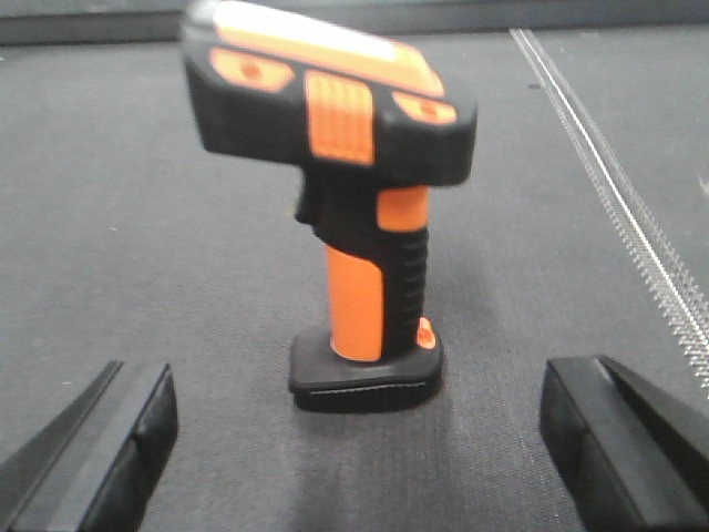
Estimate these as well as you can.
(1) Quick check: how far is the spot at (353, 265) from the upright scanner gun seen at (355, 300)?
Solution: Somewhere around 20 mm.
(2) Who's closer to the camera, the upright scanner gun seen at (355, 300) or the spot at (632, 246)?
Solution: The upright scanner gun seen at (355, 300) is nearer.
(3) For the spot at (561, 308) and the spot at (442, 38), which is farther from the camera?
Solution: The farther one is the spot at (442, 38).
